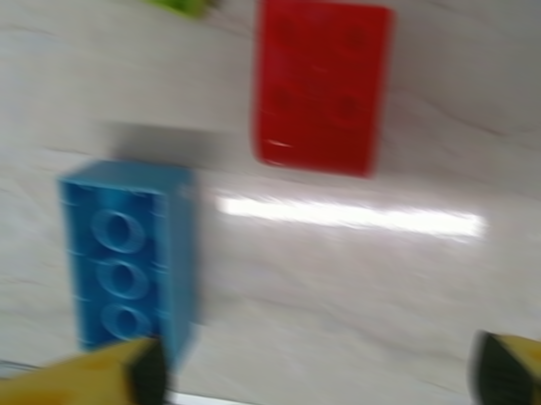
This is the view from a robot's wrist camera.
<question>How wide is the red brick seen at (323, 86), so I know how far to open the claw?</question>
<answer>0.032 m.</answer>
